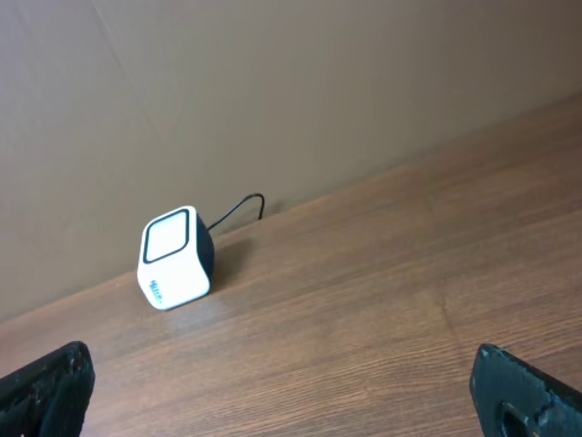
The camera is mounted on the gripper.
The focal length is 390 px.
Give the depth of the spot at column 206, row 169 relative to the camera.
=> 0.635 meters
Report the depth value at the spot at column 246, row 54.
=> 0.558 meters
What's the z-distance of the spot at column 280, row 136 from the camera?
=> 0.614 meters
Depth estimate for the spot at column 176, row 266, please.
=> 0.493 meters
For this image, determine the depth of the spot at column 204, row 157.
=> 0.626 meters
